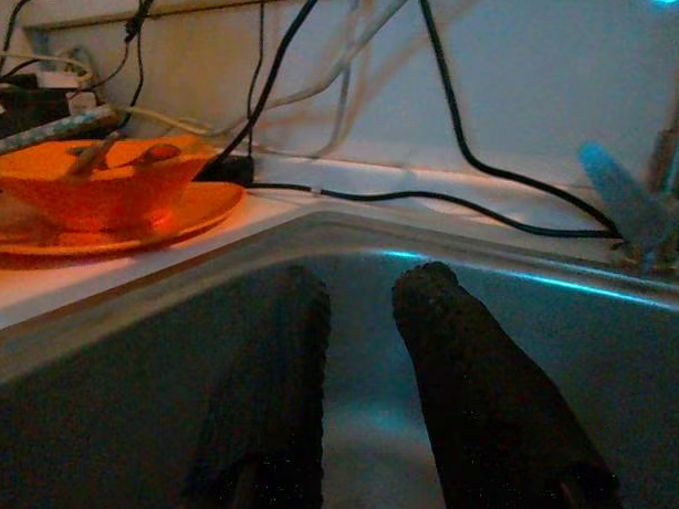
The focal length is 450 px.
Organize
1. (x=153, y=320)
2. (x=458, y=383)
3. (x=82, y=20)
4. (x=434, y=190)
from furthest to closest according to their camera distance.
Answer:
(x=82, y=20), (x=434, y=190), (x=153, y=320), (x=458, y=383)

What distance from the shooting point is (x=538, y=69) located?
1.062 feet

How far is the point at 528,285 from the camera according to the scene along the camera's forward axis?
28.5 cm

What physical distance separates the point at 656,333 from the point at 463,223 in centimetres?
15.6

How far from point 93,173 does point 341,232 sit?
180mm

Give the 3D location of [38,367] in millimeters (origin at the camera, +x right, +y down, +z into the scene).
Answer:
(-135, 51, 199)

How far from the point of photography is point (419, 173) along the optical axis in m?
0.403

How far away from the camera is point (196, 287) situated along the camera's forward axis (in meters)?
0.272

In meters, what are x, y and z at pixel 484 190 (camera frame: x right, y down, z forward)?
(0.120, -0.053, 0.367)

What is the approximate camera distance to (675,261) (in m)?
0.277

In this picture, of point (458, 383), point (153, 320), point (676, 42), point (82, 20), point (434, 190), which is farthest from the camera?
point (82, 20)

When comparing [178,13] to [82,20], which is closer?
[178,13]

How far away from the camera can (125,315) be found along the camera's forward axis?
240 millimetres

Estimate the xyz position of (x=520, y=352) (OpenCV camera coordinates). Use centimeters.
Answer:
(2.9, 1.6, 7.1)

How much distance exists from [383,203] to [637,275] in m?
0.214

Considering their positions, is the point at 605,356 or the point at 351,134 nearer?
the point at 605,356

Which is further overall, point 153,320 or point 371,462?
point 371,462

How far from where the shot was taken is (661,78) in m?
0.289

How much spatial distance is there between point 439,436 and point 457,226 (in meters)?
0.303

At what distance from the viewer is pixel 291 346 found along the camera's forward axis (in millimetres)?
72

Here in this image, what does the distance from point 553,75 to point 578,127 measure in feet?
0.138

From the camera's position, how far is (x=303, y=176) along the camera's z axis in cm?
46.6

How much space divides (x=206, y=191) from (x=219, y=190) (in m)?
0.013
